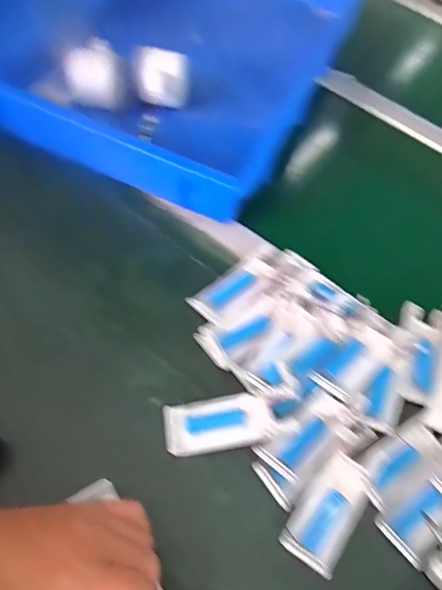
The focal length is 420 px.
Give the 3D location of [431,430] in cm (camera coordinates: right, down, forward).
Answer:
(19.0, 12.2, 36.4)

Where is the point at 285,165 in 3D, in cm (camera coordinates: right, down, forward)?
(9.3, -18.4, 62.6)

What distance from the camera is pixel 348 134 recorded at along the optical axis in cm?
63.0

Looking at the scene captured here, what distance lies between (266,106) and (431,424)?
525 millimetres

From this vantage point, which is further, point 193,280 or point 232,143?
point 232,143

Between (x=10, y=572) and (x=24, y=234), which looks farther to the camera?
(x=24, y=234)

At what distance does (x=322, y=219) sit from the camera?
72.7 centimetres

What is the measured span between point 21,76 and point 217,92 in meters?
0.279

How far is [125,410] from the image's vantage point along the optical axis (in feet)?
1.338

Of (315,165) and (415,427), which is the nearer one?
(415,427)

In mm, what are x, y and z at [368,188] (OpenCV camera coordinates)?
(243, -171, 703)

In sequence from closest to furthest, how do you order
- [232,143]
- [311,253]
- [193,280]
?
1. [193,280]
2. [232,143]
3. [311,253]

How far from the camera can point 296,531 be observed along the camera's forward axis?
31.3 cm

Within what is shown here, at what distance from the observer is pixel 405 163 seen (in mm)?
681

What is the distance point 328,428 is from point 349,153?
461 mm

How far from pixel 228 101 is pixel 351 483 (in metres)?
0.525

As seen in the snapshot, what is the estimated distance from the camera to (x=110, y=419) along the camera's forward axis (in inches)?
15.91

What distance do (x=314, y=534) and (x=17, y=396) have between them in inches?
10.64

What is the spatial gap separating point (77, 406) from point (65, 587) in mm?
176

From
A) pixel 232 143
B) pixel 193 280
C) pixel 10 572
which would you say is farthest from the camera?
pixel 232 143

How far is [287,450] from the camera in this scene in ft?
1.072

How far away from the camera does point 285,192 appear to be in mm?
668

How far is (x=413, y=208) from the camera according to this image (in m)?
0.727
